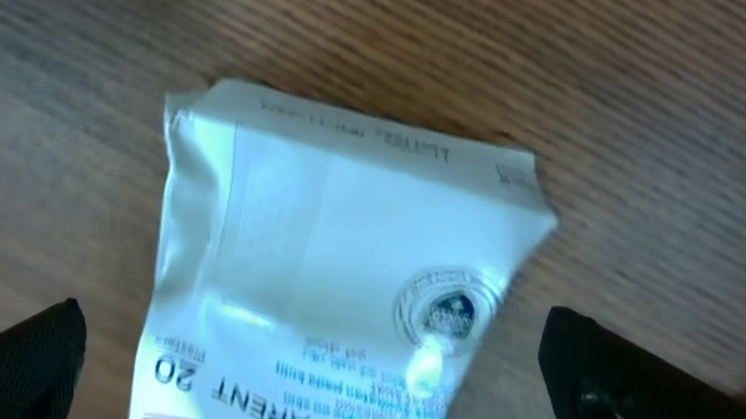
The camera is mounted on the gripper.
From the tips of the fingers, how far is it to the bag at <353, 223> (centimetres)? 2.2
